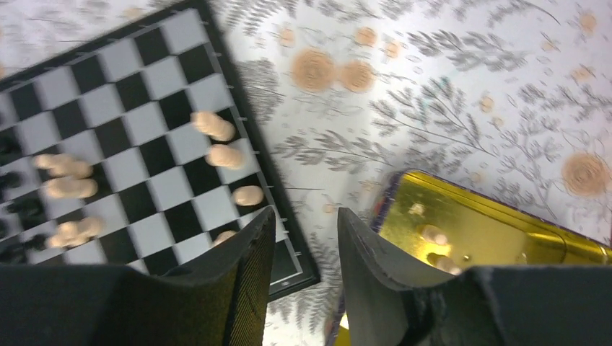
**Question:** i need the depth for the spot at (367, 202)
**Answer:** 28.4 centimeters.

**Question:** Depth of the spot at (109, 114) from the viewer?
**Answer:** 27.9 centimeters.

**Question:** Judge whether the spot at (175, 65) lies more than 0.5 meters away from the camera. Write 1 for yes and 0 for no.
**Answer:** 0

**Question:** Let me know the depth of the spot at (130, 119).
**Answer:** 27.8 centimeters.

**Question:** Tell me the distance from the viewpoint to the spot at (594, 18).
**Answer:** 27.9 centimeters.

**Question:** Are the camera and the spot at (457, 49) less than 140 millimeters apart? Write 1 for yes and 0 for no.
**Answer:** 0

